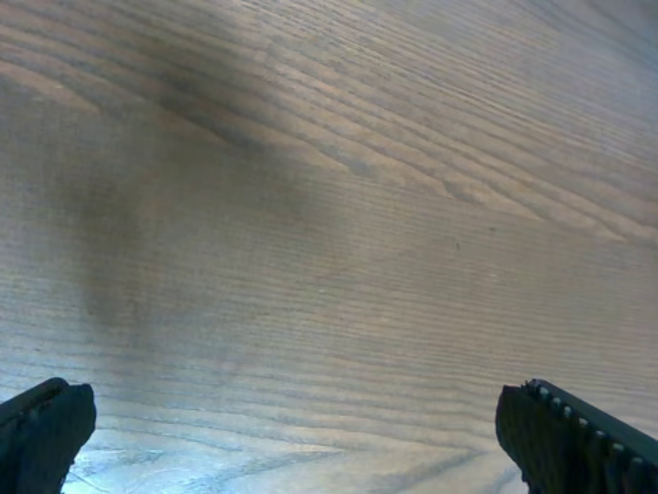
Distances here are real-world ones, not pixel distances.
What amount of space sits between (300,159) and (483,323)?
0.182m

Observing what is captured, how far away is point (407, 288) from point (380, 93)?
0.471 feet

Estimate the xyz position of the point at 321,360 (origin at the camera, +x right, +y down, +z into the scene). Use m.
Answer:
(-0.005, 0.071, 0.281)

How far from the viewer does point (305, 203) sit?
0.292 m

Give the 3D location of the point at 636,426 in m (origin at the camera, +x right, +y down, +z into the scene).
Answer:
(0.263, 0.154, 0.397)

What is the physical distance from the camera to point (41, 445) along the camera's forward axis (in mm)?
79

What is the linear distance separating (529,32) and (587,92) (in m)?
0.082

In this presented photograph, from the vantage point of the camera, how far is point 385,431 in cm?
29.4

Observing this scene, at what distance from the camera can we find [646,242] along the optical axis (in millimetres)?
439

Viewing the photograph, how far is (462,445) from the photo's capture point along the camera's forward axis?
0.318 metres

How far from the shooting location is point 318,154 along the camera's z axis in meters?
0.302

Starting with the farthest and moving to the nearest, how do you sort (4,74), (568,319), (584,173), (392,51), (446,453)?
(584,173) → (568,319) → (392,51) → (446,453) → (4,74)

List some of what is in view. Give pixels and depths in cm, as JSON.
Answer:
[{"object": "wooden table", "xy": [310, 206], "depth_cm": 29.3}]

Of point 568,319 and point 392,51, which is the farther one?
point 568,319

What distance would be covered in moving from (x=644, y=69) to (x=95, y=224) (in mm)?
545

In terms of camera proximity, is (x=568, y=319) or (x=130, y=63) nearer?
(x=130, y=63)

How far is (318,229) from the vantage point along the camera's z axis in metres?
0.294

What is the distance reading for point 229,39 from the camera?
0.937 ft
